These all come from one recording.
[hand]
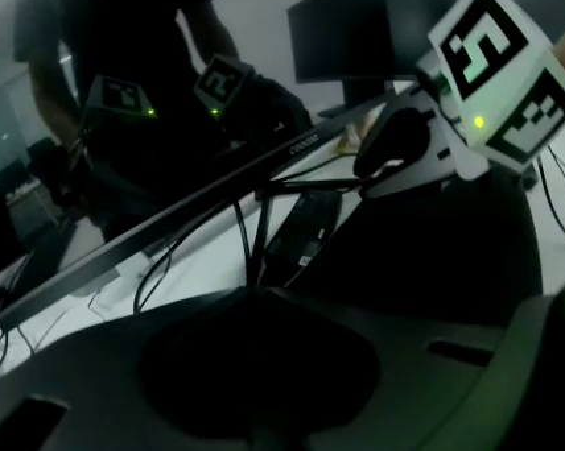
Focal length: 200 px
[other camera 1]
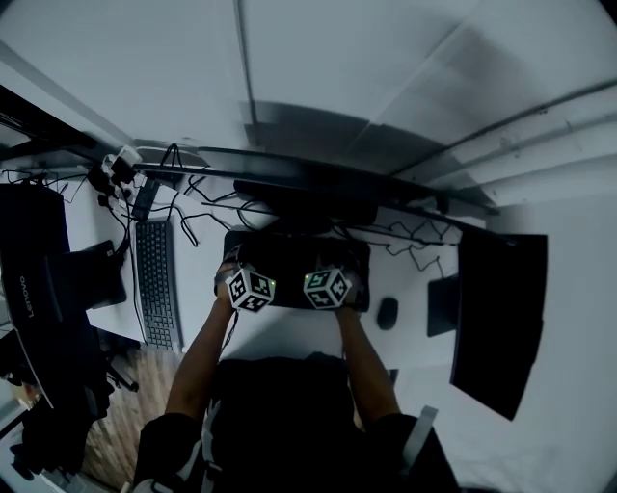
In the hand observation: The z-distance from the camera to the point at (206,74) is 10.1cm.
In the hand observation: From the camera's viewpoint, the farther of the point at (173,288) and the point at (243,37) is the point at (173,288).
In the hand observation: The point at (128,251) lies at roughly 11.5cm from the camera.
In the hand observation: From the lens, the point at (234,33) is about 9.8cm away.
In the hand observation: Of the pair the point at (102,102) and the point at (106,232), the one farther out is the point at (106,232).
